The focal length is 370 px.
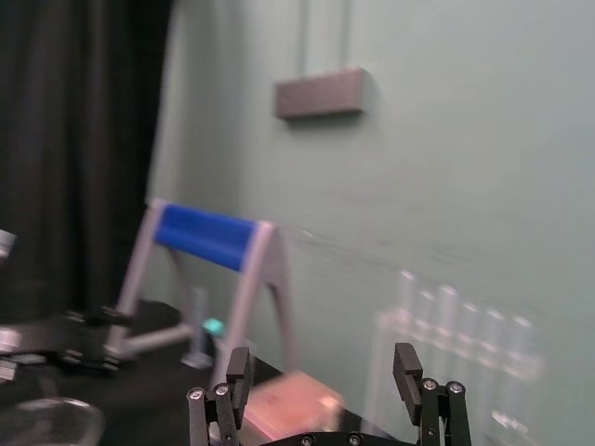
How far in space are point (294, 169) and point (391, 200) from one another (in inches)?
11.61

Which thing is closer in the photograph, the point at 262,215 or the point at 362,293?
the point at 362,293

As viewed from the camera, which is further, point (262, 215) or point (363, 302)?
point (262, 215)

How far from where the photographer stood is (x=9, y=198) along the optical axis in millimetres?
1044

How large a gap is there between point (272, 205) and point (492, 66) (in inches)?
23.77

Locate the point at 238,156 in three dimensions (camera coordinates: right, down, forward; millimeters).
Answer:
(-189, -219, 1108)

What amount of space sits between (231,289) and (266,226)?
76.2 centimetres

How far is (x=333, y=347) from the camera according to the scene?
88.9 centimetres

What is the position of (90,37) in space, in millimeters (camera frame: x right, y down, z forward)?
(-535, -487, 922)

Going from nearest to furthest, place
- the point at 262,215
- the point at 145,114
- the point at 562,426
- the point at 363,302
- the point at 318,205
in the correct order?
the point at 562,426
the point at 363,302
the point at 318,205
the point at 262,215
the point at 145,114

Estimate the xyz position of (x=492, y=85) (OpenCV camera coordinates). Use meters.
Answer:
(0.331, -0.248, 0.629)

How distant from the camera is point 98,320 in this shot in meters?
0.49

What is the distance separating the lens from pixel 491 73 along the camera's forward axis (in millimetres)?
628

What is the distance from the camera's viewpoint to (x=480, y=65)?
0.64m

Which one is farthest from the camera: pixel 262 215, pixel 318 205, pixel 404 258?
pixel 262 215

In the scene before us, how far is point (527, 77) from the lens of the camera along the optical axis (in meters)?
0.59

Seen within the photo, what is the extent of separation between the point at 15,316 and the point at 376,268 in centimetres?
107.1

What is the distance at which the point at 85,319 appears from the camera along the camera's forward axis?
0.47 m

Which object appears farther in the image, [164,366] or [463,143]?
[463,143]

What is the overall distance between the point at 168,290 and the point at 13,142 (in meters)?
0.71

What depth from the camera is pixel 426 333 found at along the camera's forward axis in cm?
39.9

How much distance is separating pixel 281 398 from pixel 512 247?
450mm

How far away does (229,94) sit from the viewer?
3.694 feet
